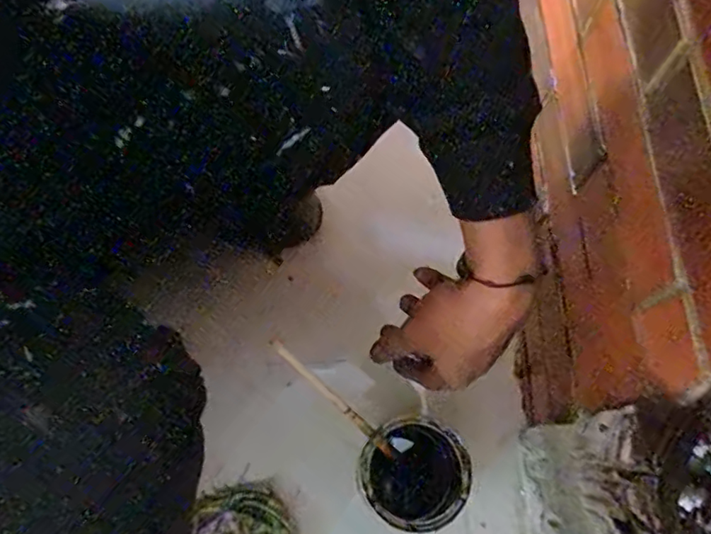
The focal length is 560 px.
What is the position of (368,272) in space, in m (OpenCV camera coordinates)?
(0.019, 0.008, 0.802)

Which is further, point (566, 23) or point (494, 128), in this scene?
point (566, 23)

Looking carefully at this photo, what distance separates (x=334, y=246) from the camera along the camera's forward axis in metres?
0.799

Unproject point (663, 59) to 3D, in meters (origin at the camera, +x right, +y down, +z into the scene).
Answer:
(0.199, -0.134, 0.360)

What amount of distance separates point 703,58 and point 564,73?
19.0 centimetres

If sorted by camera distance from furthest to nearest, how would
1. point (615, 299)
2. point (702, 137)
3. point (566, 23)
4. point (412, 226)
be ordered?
point (412, 226), point (566, 23), point (615, 299), point (702, 137)

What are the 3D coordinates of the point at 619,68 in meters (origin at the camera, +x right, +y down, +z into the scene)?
(0.197, -0.148, 0.416)

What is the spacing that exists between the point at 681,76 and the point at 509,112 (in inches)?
4.06

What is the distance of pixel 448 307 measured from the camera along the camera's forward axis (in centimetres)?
36.2

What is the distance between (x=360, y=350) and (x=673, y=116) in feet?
1.839

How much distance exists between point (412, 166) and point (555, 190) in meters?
0.233

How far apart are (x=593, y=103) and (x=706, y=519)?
317 millimetres

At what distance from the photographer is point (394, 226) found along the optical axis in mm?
761

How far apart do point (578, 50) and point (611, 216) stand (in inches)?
6.09

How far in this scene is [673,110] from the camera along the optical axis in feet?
1.146

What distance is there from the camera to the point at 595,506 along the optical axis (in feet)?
1.529

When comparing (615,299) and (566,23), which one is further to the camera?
(566,23)

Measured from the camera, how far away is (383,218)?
75.9 centimetres

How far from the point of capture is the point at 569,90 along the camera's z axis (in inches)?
19.53

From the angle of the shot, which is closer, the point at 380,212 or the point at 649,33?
the point at 649,33

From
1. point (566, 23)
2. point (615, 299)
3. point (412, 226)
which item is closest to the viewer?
point (615, 299)

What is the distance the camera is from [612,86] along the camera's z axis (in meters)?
0.427

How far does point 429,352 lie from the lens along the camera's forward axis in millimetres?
390
